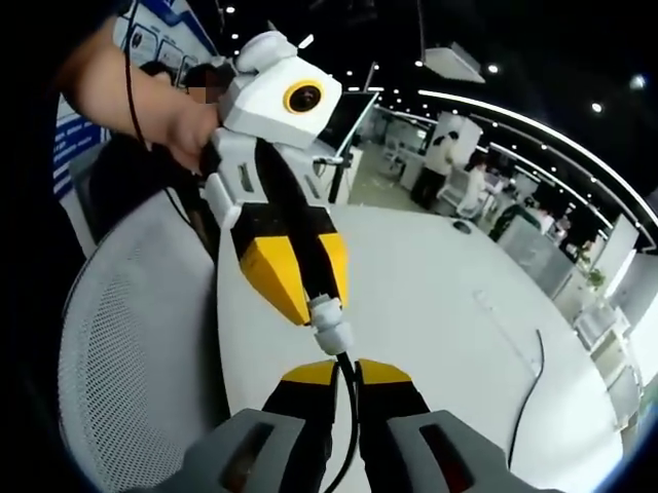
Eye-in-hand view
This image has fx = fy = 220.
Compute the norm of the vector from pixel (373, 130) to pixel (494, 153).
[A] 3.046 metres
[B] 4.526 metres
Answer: A
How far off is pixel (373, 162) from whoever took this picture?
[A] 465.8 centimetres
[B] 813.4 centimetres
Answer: A
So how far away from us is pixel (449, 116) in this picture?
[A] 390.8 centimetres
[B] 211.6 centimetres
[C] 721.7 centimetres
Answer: A
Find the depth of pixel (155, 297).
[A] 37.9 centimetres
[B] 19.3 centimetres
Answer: B
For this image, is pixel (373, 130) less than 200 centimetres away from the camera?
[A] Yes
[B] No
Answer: B
